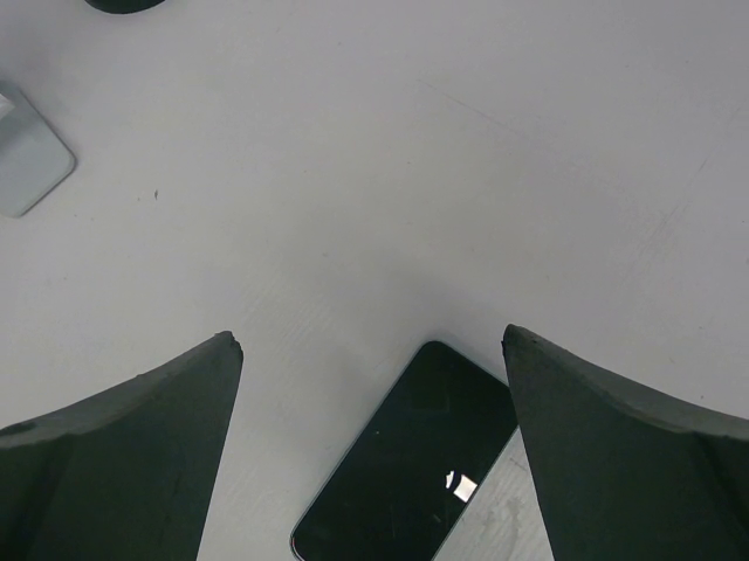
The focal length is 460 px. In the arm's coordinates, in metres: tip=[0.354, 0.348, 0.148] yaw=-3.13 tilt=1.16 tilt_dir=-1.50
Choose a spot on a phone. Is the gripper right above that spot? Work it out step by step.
Phone: at (406, 479)
Going straight down, the gripper lands at: (400, 373)
Gap right in the picture ~ 0.002 m
Gap up in the picture ~ -0.060 m
Picture right, in the arm's axes = (cos(yaw), sin(yaw)) = (cos(-3.13), sin(-3.13)) = (-1.000, -0.012)
Picture up, in the arm's axes = (-sin(yaw), cos(yaw)) = (0.012, -1.000)
Move = gap right * picture right + gap up * picture up = 0.002 * (-1.000, -0.012) + (-0.060) * (0.012, -1.000) = (-0.003, 0.060) m
Target = tip + move = (0.354, 0.348) + (-0.003, 0.060) = (0.351, 0.408) m
Distance to move = sqrt((-0.003)**2 + 0.060**2) = 0.060 m
Lined up (within 0.02 m)? 0.060 >= 0.02, so no
